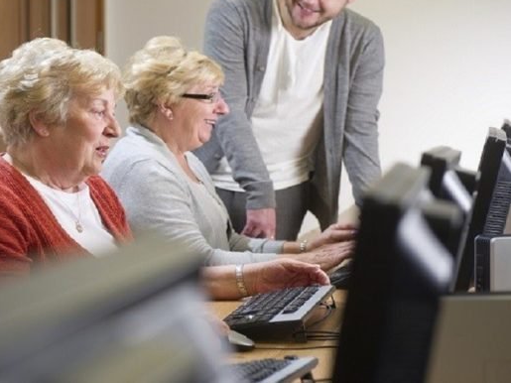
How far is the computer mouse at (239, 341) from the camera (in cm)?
199.8
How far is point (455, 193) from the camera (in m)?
1.127
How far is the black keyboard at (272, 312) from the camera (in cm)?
220.3
